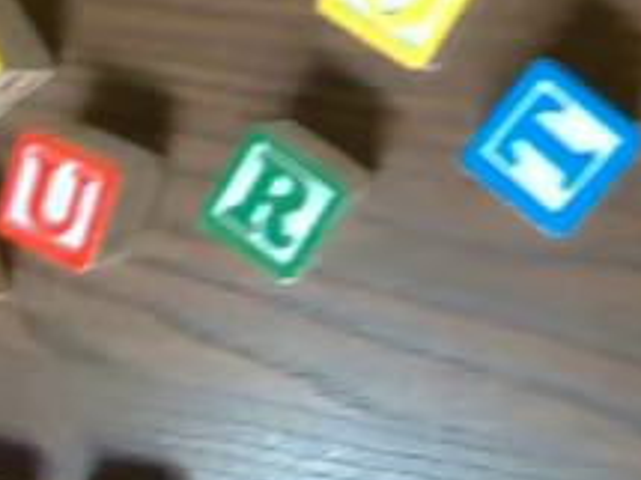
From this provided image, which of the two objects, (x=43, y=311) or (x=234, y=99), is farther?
(x=43, y=311)

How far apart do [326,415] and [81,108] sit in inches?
4.46

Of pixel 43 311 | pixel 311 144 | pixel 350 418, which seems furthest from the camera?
pixel 43 311

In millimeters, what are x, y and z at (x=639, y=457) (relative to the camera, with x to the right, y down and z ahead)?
(84, 57, 255)

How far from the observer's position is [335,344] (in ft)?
0.892

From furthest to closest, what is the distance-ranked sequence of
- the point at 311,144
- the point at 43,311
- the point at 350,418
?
the point at 43,311 > the point at 350,418 > the point at 311,144

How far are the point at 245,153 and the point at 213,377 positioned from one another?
7.7 cm

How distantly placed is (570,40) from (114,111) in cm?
12.8

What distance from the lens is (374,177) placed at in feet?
0.857

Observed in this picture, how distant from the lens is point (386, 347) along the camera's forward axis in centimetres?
26.8

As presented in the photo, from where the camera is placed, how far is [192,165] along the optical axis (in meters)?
0.275

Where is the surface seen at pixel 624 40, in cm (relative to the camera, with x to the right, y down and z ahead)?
(7.5, -5.0, 24.0)

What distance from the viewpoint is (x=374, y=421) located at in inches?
10.72

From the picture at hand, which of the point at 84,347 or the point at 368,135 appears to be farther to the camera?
the point at 84,347

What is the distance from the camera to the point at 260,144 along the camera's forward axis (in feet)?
0.777

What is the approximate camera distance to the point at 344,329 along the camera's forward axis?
27.0cm

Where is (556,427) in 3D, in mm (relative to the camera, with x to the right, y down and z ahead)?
(63, 50, 259)

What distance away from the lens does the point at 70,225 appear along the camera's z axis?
0.253 meters

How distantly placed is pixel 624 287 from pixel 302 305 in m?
0.087

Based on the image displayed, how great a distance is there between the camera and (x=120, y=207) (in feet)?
0.838

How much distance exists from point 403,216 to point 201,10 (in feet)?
0.261

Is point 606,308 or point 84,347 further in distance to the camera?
point 84,347

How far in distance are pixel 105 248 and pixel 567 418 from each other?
0.131 meters
